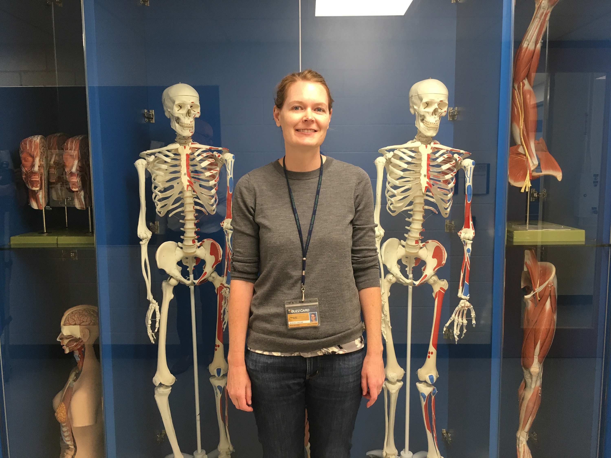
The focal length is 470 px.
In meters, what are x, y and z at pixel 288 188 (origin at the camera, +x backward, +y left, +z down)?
(-1.50, 0.05, -0.13)

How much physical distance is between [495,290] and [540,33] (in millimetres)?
1178

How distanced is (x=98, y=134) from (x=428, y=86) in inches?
60.3

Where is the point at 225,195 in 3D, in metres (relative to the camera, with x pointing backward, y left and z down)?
(-2.36, 0.40, -0.17)

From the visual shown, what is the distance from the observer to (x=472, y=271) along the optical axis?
2305mm

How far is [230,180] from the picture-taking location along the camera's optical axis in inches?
88.7

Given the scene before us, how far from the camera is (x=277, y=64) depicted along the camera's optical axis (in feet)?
7.67

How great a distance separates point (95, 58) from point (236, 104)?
67cm

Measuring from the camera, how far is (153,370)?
2.42 m

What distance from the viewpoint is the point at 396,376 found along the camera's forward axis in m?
2.33

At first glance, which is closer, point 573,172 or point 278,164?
point 278,164

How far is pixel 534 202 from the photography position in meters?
2.15

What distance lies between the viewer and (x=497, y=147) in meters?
2.19

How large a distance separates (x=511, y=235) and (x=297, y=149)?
1.24m

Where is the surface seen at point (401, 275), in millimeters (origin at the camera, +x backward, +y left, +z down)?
(-2314, -469, 227)

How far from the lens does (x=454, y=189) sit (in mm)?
2357

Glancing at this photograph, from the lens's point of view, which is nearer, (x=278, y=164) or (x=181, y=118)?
(x=278, y=164)

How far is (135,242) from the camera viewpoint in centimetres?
238

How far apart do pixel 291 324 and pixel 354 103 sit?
135cm

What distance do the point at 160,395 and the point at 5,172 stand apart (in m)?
1.30
